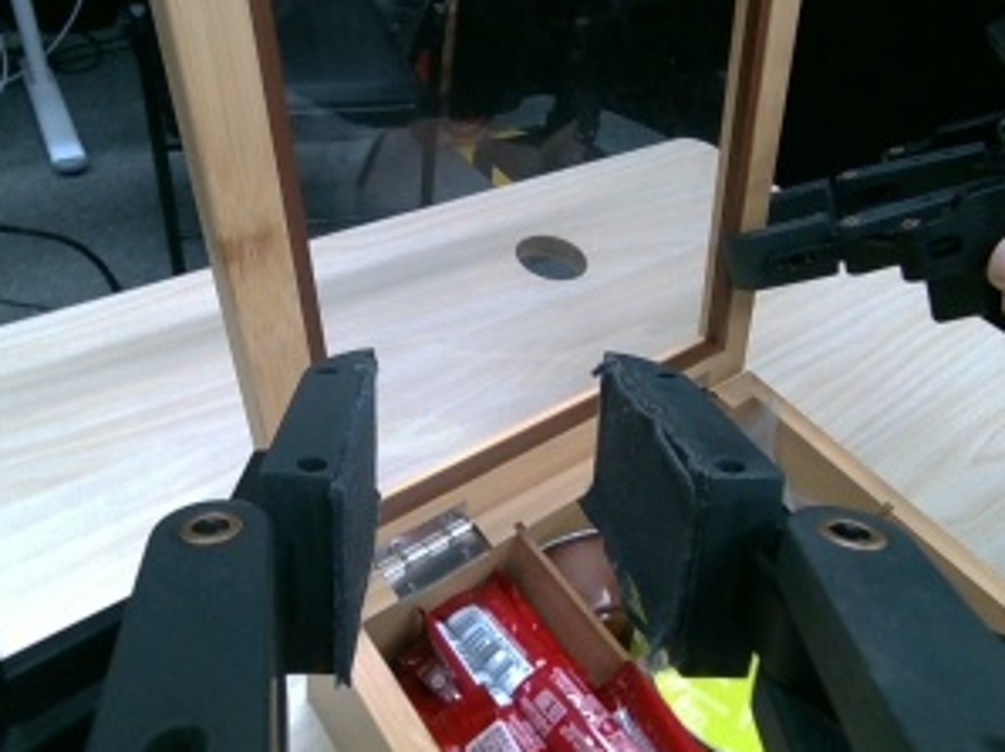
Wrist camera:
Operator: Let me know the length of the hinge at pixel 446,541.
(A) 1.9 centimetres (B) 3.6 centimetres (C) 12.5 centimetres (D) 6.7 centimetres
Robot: B
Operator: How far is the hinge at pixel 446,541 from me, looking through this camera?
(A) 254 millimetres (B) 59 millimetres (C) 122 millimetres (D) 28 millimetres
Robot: A
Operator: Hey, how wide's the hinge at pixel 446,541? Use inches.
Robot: 0.7 inches
